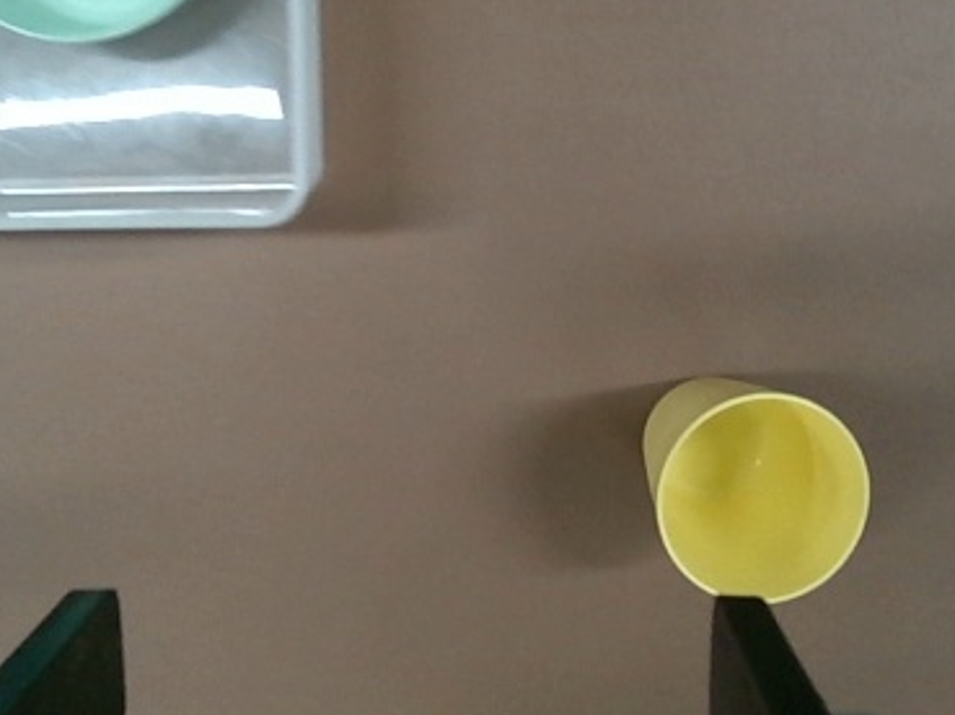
With respect to the fingers, the cup at (x=757, y=470) is located on the right.
